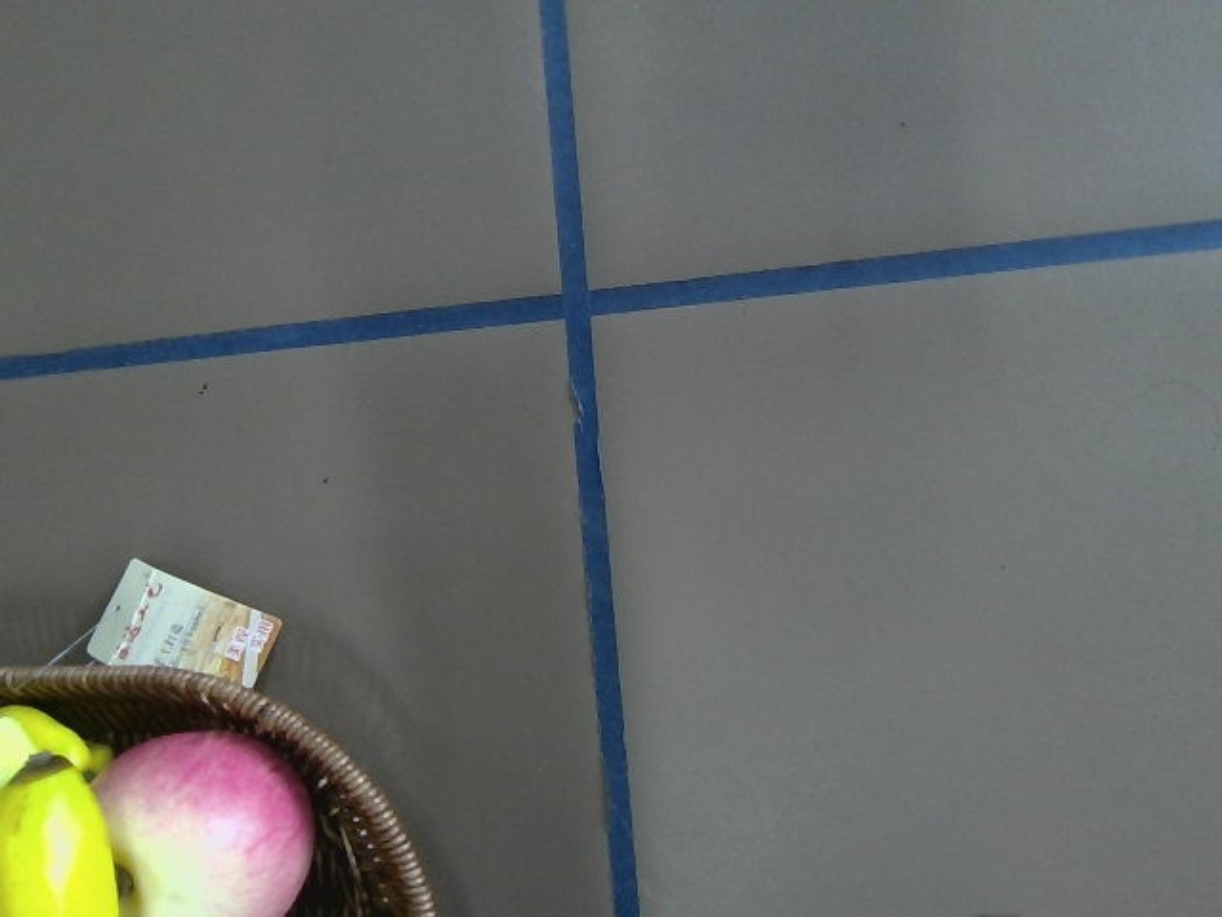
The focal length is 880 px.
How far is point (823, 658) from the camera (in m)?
0.336
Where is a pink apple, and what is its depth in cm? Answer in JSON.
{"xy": [210, 824], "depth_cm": 29.6}
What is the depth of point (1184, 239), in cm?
31.4
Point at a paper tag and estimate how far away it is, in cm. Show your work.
Location: (184, 621)
Endpoints: (106, 606), (261, 670)
Size in pixels = sqrt((261 - 106)^2 + (670 - 606)^2) = 168 px
Physical size: about 7.3 cm
Depth = focal length * physical size / size in pixels = 880 * 7.3 / 168 = 38.2 cm
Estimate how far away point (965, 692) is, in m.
0.329
